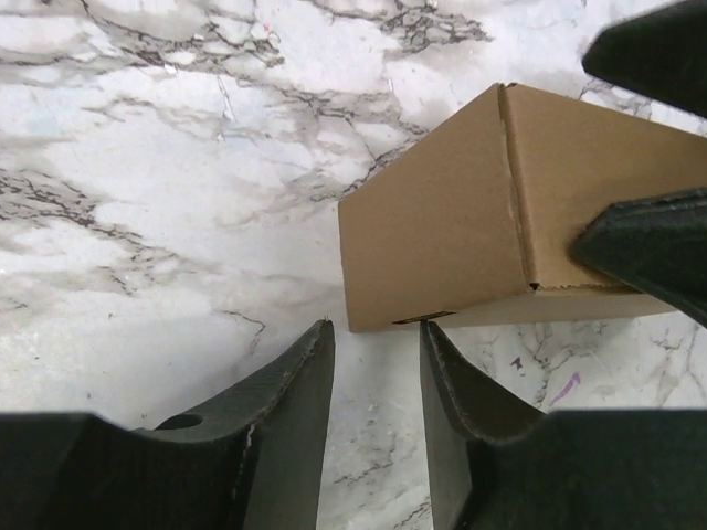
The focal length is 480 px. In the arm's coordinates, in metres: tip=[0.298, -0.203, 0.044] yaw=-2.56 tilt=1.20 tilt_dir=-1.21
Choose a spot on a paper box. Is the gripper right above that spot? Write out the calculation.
Paper box: pixel (457, 210)
Going straight down, the gripper lands at: (335, 342)
Gap right in the image: about 0.003 m
Gap up in the image: about 0.026 m
Image right, in the arm's axes = (cos(yaw), sin(yaw)) = (cos(-2.56), sin(-2.56)) = (-0.836, -0.549)
Image up, in the arm's axes = (-sin(yaw), cos(yaw)) = (0.549, -0.836)
Move = gap right * image right + gap up * image up = 0.003 * (-0.836, -0.549) + 0.026 * (0.549, -0.836) = (0.012, -0.023) m
Target = tip + move = (0.298, -0.203) + (0.012, -0.023) = (0.310, -0.226) m
Length of the move = sqrt(0.012^2 + (-0.023)^2) = 0.026 m
Lined up (within 0.02 m)? 0.026 >= 0.02, so no
